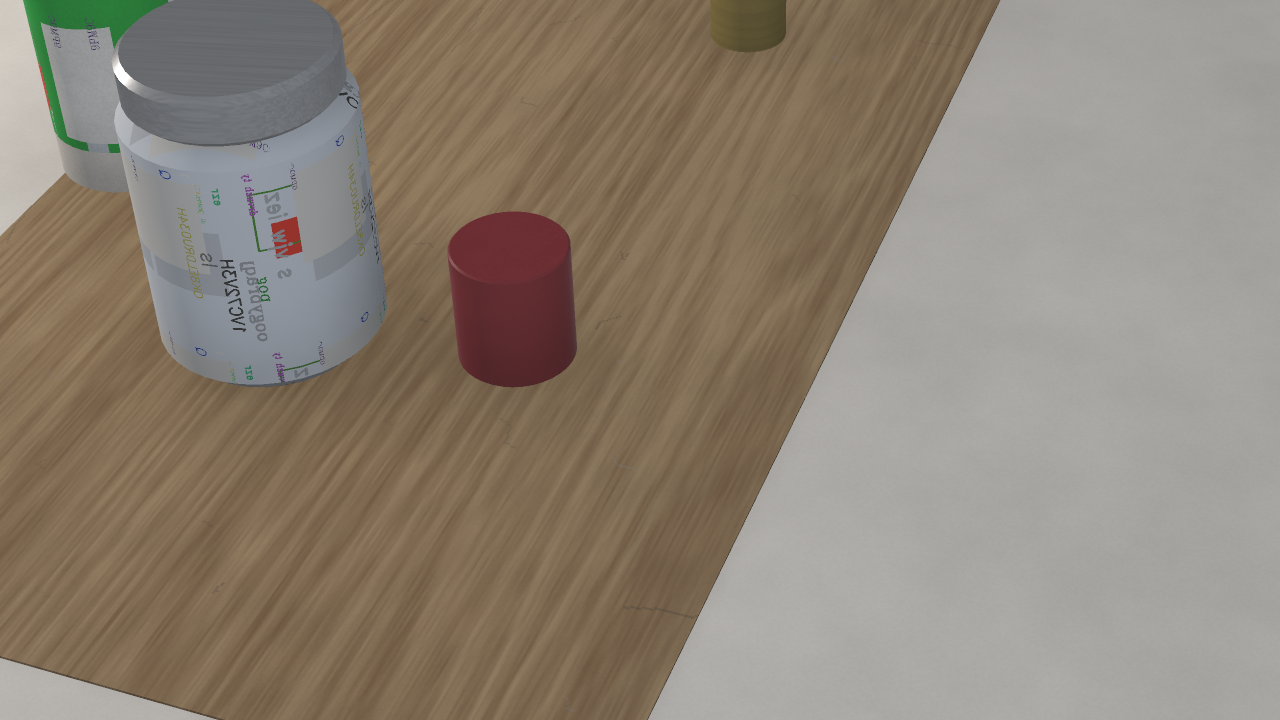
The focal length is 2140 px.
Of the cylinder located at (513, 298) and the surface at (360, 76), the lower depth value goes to the cylinder located at (513, 298).
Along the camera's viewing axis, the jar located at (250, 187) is 21.9 inches out.
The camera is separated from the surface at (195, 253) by 22.5 inches.
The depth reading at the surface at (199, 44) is 22.2 inches.
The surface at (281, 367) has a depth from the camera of 23.4 inches.
